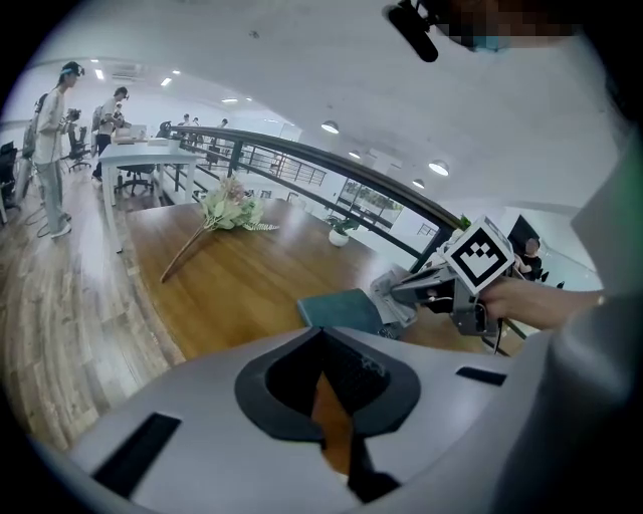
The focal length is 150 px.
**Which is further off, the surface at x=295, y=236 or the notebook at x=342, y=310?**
The surface at x=295, y=236 is further away.

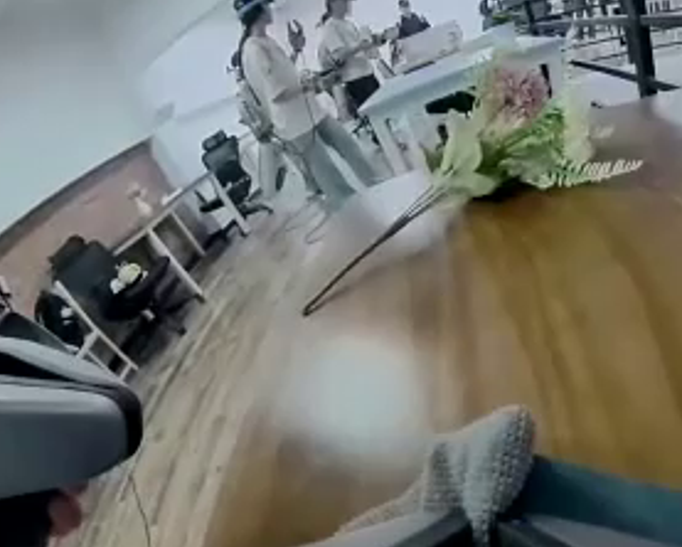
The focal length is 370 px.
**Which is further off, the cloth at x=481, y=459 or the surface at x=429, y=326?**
The surface at x=429, y=326 is further away.

